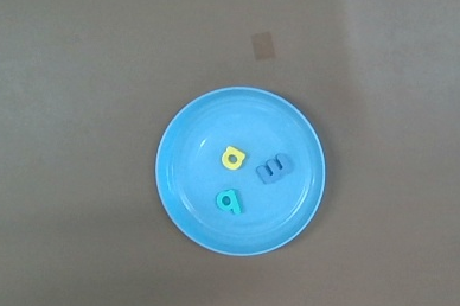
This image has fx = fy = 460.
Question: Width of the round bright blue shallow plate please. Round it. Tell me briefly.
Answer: Roughly 8 inches.

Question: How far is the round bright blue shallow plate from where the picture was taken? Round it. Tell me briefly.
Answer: 21 inches, roughly.

